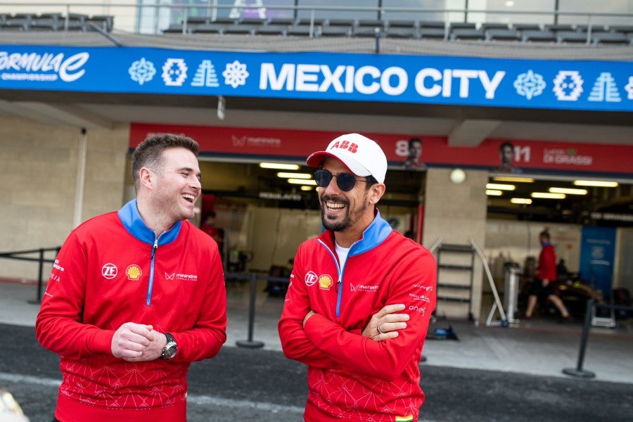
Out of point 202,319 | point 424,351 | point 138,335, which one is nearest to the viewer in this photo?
point 138,335

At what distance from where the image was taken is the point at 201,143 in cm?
1128

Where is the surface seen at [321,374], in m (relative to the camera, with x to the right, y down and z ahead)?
(0.02, 0.66, 2.20)

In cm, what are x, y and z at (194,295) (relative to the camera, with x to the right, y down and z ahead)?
(-51, 35, 228)

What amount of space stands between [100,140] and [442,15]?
805cm

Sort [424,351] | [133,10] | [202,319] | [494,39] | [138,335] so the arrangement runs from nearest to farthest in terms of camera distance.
[138,335], [202,319], [424,351], [494,39], [133,10]

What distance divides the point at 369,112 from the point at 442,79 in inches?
51.8

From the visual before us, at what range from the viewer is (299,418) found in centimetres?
462

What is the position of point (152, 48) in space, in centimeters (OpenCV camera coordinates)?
(-235, -233, 780)

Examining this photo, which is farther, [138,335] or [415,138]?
[415,138]

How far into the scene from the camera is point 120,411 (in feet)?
6.85

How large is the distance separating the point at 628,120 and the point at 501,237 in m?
9.76

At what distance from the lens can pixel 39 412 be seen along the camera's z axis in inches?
175

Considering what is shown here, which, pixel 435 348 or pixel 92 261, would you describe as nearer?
pixel 92 261

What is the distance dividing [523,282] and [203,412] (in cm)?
1152

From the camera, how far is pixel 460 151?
10.8 m

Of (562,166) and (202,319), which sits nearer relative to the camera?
(202,319)

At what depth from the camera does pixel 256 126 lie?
1102 centimetres

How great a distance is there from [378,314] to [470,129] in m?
7.62

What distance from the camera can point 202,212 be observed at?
45.6 feet

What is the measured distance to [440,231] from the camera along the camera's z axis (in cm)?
1092

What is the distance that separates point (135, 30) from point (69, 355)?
1089 centimetres

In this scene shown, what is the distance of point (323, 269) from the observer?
227 centimetres
